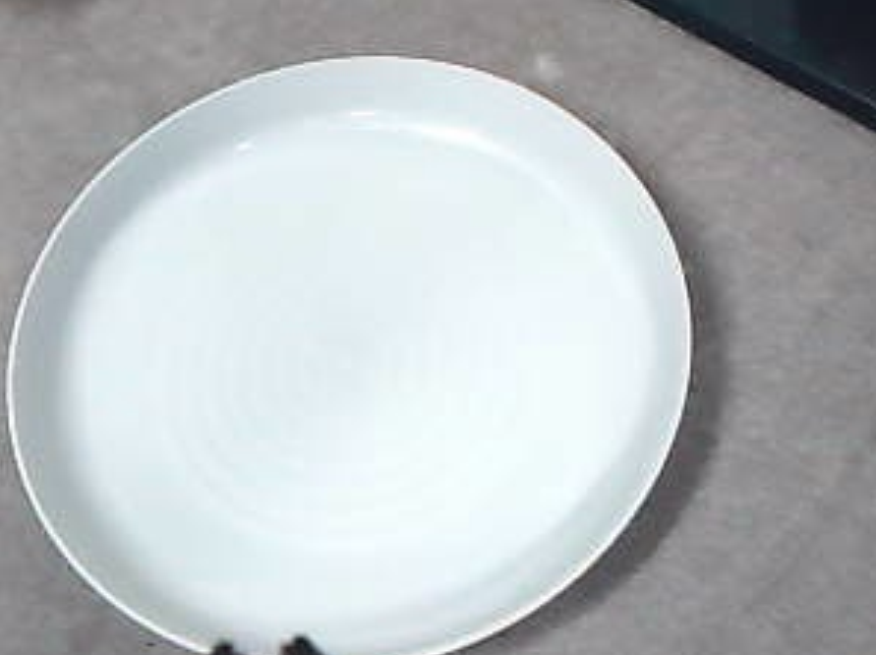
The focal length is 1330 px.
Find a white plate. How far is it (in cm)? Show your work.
Position in the image: (355, 337)
Edge pixels: (10, 364), (688, 364)
Span in pixels = 688 − 10 = 678 px
Actual span ≈ 18.4 cm
Depth = focal length × actual span ÷ span in pixels = 1330 × 18.4 ÷ 678 = 36.1 cm
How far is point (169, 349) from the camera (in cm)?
38.3
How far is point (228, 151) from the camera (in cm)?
40.5
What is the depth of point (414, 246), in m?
0.381
